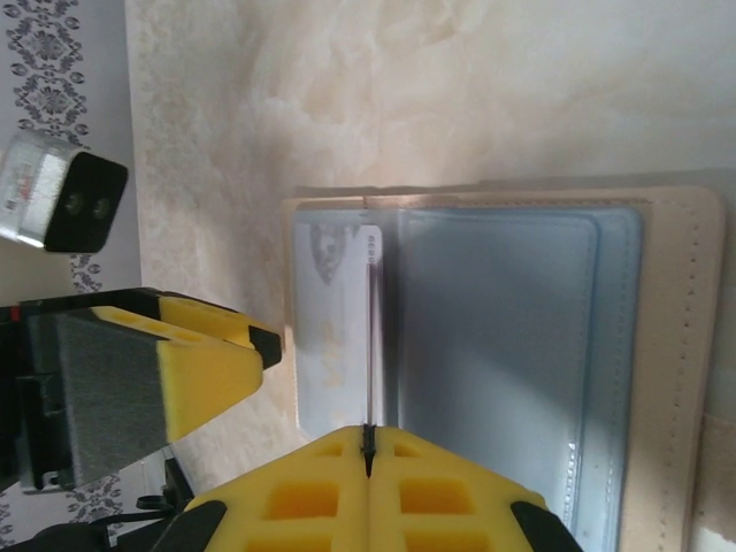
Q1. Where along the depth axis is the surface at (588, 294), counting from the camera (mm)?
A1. 98

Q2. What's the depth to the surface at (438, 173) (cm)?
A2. 13.1

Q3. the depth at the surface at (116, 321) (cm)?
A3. 15.8

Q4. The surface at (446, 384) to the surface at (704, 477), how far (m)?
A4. 0.064

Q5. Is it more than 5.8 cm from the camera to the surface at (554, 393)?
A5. yes

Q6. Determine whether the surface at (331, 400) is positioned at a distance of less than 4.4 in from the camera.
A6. no

